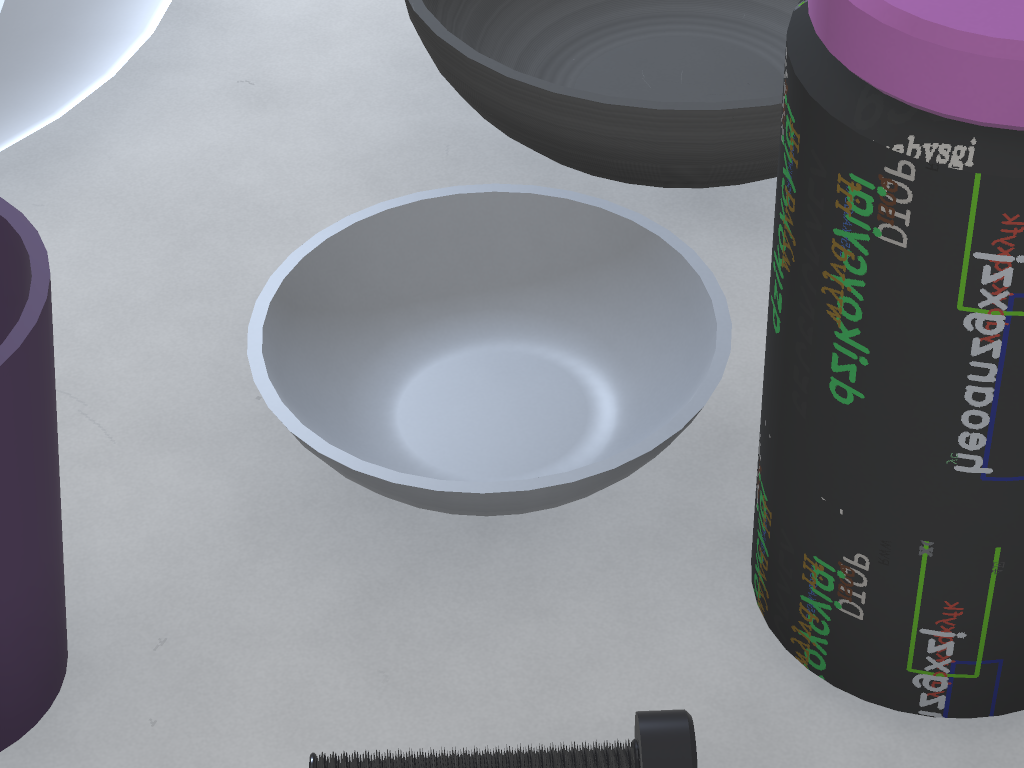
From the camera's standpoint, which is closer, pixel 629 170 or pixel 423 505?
pixel 423 505

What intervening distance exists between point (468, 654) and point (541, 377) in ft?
0.252

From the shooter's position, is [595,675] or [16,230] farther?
[595,675]

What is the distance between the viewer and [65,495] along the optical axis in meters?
0.459

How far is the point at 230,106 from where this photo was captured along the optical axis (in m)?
0.565

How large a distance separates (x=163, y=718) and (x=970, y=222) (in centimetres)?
17.8

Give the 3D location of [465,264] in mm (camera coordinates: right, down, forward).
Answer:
(-10, -26, 491)

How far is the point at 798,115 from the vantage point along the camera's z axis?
0.348 meters

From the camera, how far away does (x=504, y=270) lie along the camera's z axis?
49.1 centimetres

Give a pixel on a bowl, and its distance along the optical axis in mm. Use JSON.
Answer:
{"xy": [489, 346], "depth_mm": 485}

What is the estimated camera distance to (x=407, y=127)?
55.6 centimetres

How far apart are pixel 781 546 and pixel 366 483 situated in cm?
8.1

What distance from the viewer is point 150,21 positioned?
566mm

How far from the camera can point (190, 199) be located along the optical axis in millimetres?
535

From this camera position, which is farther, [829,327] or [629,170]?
[629,170]

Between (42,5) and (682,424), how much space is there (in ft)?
0.810

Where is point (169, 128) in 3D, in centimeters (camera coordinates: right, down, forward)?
(-8.6, -6.4, 55.8)

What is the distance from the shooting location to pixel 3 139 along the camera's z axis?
1.732ft
